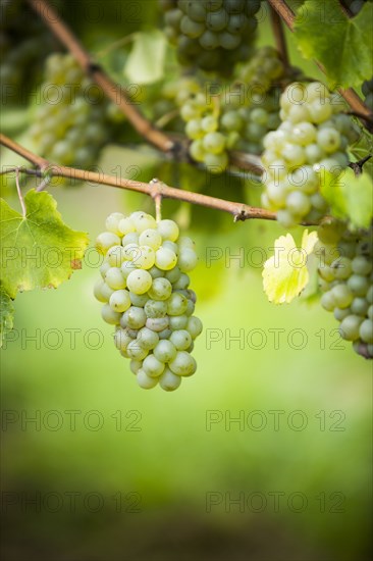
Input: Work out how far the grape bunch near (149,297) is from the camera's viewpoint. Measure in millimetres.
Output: 807 mm
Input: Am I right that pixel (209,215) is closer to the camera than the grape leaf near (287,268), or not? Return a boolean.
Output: false
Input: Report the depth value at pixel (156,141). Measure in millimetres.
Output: 1074 mm
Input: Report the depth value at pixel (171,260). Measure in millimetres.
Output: 795 mm
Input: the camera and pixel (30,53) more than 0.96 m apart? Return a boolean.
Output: true
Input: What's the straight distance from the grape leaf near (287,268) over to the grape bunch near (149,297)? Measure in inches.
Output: 4.2 in
